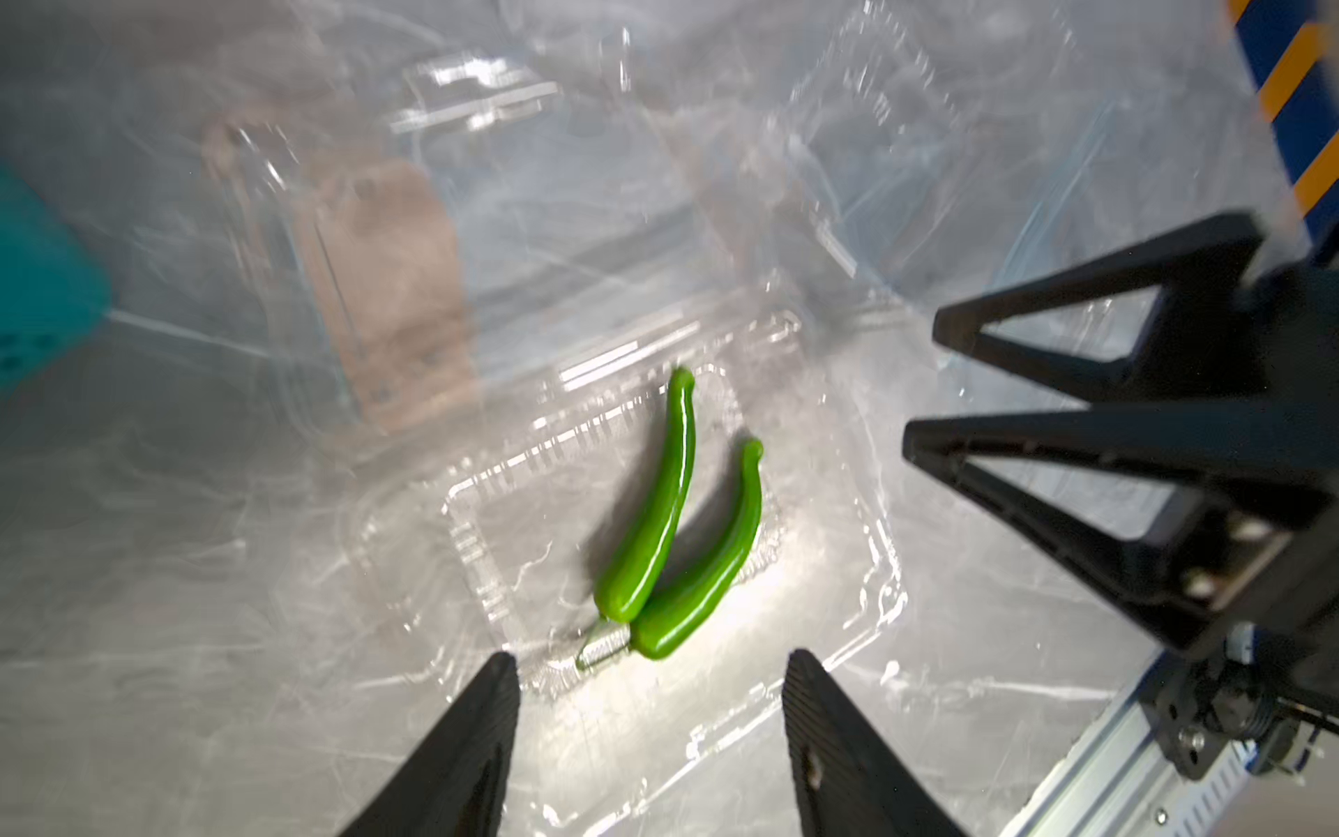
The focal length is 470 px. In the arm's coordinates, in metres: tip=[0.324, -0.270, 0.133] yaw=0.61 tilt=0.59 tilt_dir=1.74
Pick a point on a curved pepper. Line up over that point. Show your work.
Curved pepper: pixel (625, 585)
Where the gripper would land: (586, 551)
Error right in the image ~ 0.013 m
Error up in the image ~ -0.011 m
Image right, in the arm's axes = (cos(yaw), sin(yaw)) = (cos(0.61), sin(0.61)) = (0.820, 0.573)
Image up, in the arm's axes = (-sin(yaw), cos(yaw)) = (-0.573, 0.820)
Move = error right * image right + error up * image up = 0.013 * (0.820, 0.573) + (-0.011) * (-0.573, 0.820) = (0.017, -0.002) m
Goal = tip + move = (0.324, -0.270) + (0.017, -0.002) = (0.341, -0.272) m
Length of the move = sqrt(0.017**2 + (-0.002)**2) = 0.017 m
Already lined up (within 0.02 m)? 0.017 < 0.02, so yes
